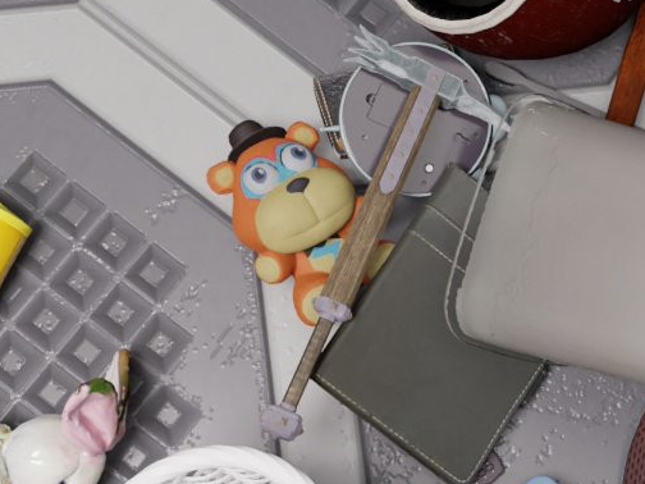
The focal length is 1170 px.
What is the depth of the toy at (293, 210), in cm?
94.0
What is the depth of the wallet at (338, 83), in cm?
99.4
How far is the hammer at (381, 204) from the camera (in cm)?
88.6
